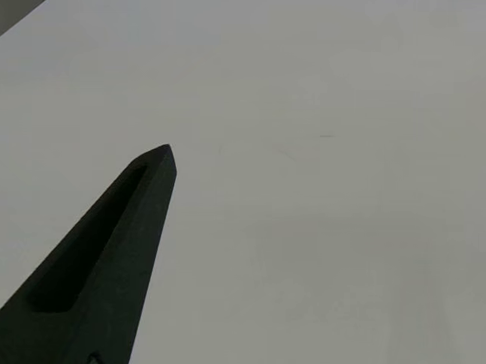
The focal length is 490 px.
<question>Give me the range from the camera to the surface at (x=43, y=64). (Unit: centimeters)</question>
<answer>42.9 centimeters.</answer>
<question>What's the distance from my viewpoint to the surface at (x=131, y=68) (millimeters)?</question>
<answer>422 millimeters.</answer>
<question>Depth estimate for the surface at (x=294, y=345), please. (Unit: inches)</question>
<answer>8.5 inches.</answer>
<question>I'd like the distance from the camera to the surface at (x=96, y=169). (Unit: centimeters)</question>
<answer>32.0 centimeters.</answer>
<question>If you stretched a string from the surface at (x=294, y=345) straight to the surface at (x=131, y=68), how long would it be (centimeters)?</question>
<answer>28.9 centimeters.</answer>
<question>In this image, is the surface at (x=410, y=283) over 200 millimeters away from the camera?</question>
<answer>Yep.</answer>
